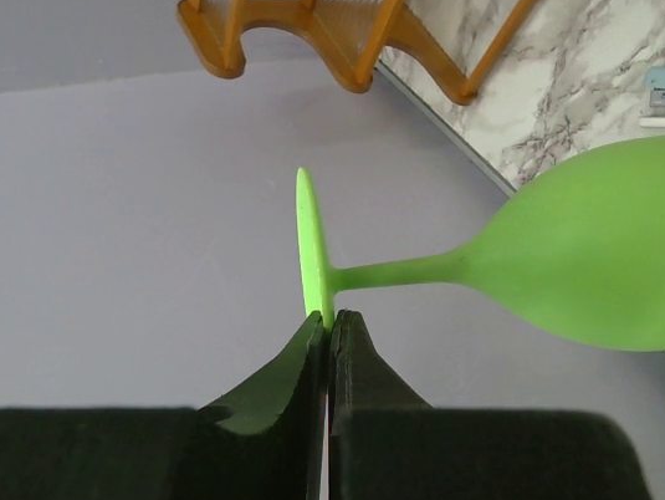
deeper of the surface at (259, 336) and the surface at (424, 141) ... The surface at (424, 141).
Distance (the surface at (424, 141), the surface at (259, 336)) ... 39 cm.
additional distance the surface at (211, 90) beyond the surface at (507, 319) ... 16 cm.
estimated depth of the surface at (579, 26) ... 47 cm.
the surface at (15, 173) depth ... 50 cm.
